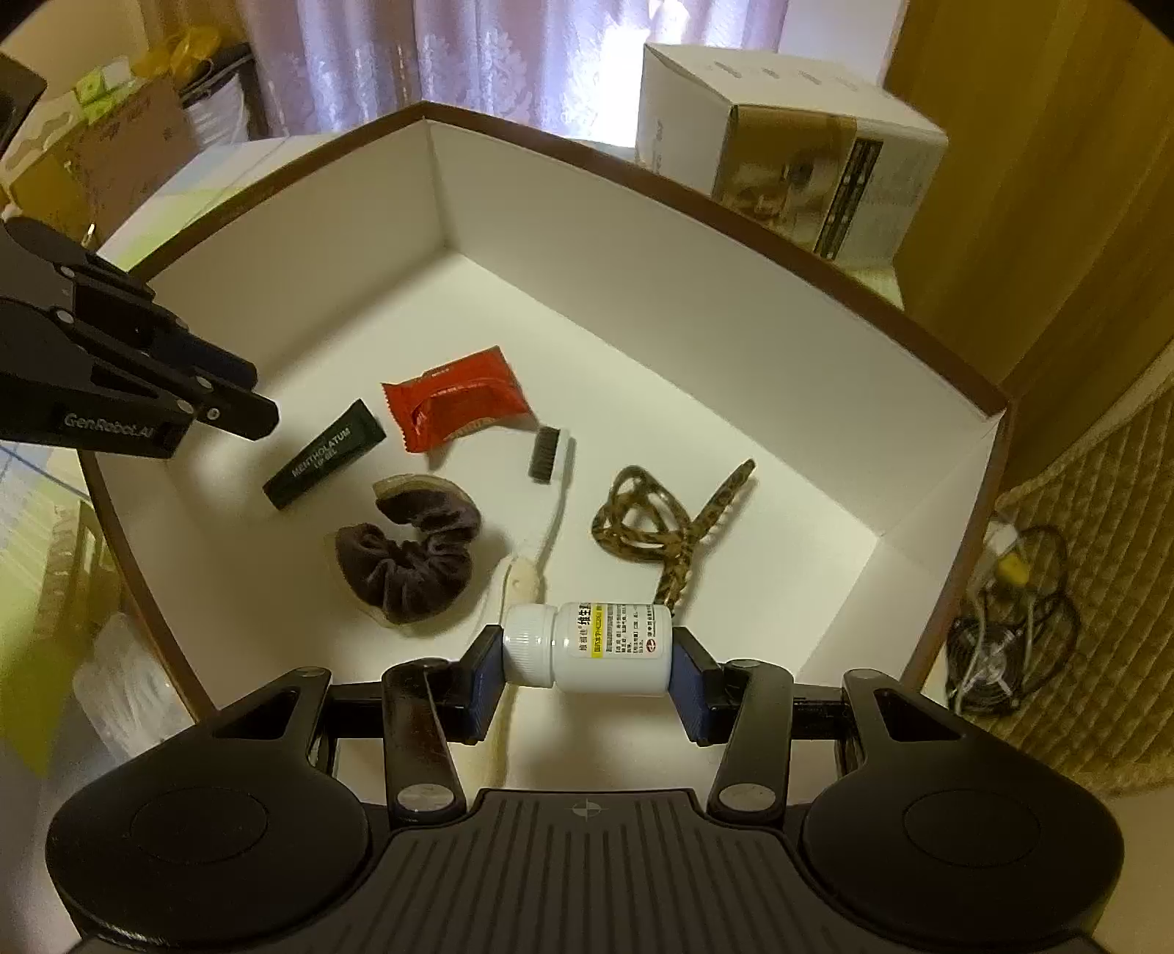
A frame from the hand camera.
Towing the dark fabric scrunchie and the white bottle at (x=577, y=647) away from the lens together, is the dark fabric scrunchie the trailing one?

no

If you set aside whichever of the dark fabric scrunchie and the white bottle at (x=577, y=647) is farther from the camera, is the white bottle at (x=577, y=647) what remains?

yes

